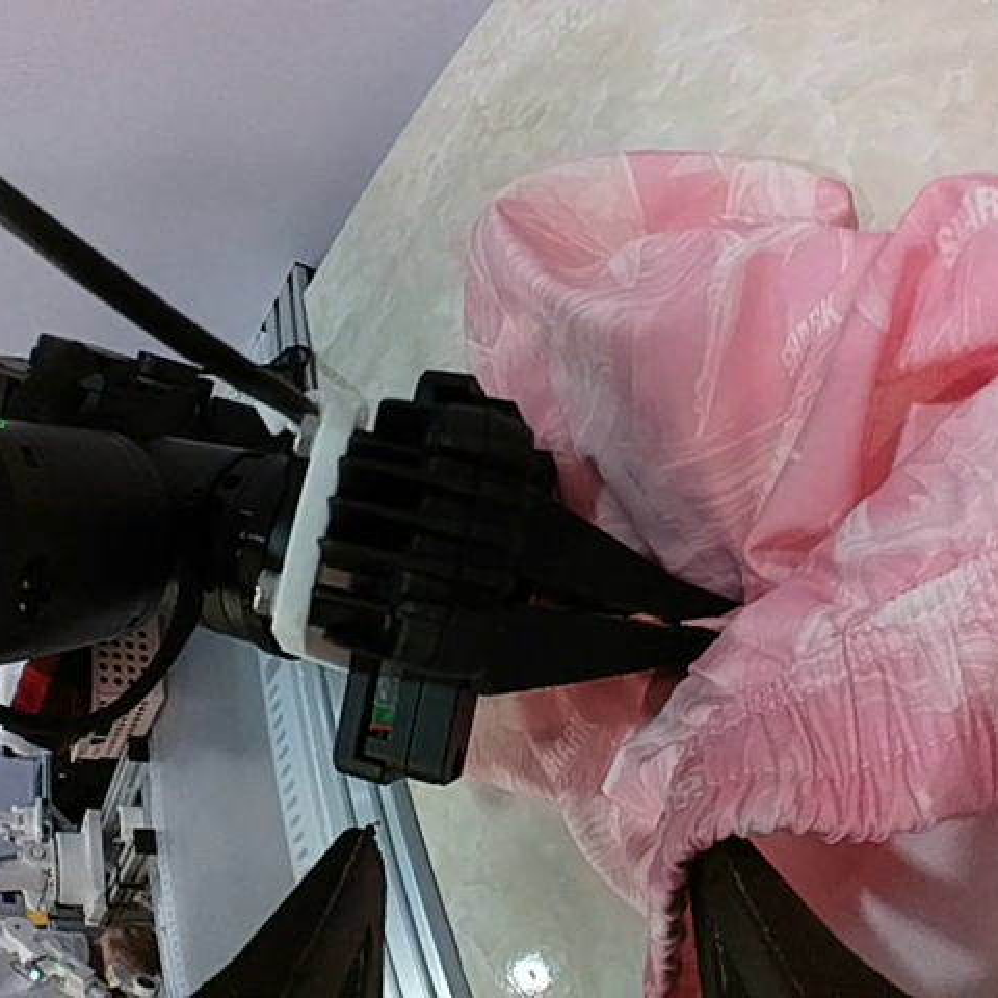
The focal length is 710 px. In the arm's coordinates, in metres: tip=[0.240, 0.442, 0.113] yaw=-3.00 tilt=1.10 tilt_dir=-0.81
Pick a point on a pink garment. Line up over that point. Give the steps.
Pink garment: at (870, 435)
Spot straight below the gripper: (843, 798)
Error right in the picture: about 0.037 m
Error up in the picture: about 0.074 m
Picture right, in the arm's axes = (cos(yaw), sin(yaw)) = (cos(-3.00), sin(-3.00)) = (-0.990, -0.141)
Picture up, in the arm's axes = (-sin(yaw), cos(yaw)) = (0.141, -0.990)
Move = error right * picture right + error up * picture up = 0.037 * (-0.990, -0.141) + 0.074 * (0.141, -0.990) = (-0.026, -0.078) m
Target = tip + move = (0.240, 0.442) + (-0.026, -0.078) = (0.214, 0.364) m
Length of the move = sqrt((-0.026)^2 + (-0.078)^2) = 0.082 m
Lined up before moving (within 0.02 m)? 0.082 >= 0.02, so no
